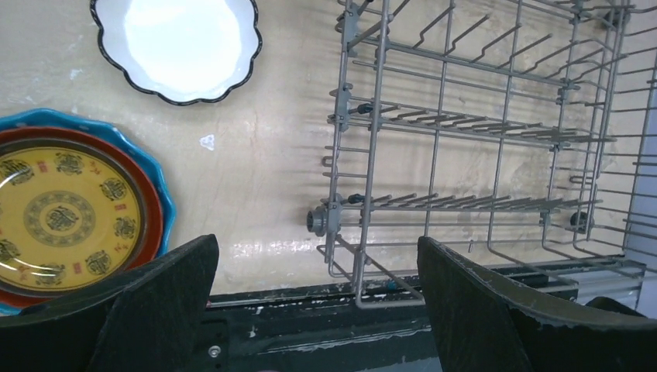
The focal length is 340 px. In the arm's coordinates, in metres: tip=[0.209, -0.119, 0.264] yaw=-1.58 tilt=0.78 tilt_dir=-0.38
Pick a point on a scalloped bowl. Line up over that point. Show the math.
Scalloped bowl: at (49, 119)
Where the gripper would land: (250, 183)
Offset right in the picture ≈ -0.178 m
Offset up in the picture ≈ 0.064 m
Picture right, in the arm's axes = (cos(yaw), sin(yaw)) = (cos(-1.58), sin(-1.58)) = (-0.009, -1.000)
Picture up, in the arm's axes = (-sin(yaw), cos(yaw)) = (1.000, -0.009)
Move = offset right × picture right + offset up × picture up = -0.178 × (-0.009, -1.000) + 0.064 × (1.000, -0.009) = (0.066, 0.177) m
New position = tip + move = (0.209, -0.119) + (0.066, 0.177) = (0.275, 0.058) m
Distance to move = √(0.066² + 0.177²) = 0.189 m
Already lined up (within 0.02 m)? 0.189 ≥ 0.02, so no
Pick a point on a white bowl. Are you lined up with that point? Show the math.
White bowl: at (181, 44)
Where the gripper would land: (250, 183)
Offset right in the picture ≈ -0.066 m
Offset up in the picture ≈ 0.143 m
Picture right, in the arm's axes = (cos(yaw), sin(yaw)) = (cos(-1.58), sin(-1.58)) = (-0.009, -1.000)
Picture up, in the arm's axes = (-sin(yaw), cos(yaw)) = (1.000, -0.009)
Move = offset right × picture right + offset up × picture up = -0.066 × (-0.009, -1.000) + 0.143 × (1.000, -0.009) = (0.144, 0.065) m
New position = tip + move = (0.209, -0.119) + (0.144, 0.065) = (0.353, -0.054) m
Distance to move = √(0.144² + 0.065²) = 0.158 m
Lined up (within 0.02 m)? 0.158 ≥ 0.02, so no
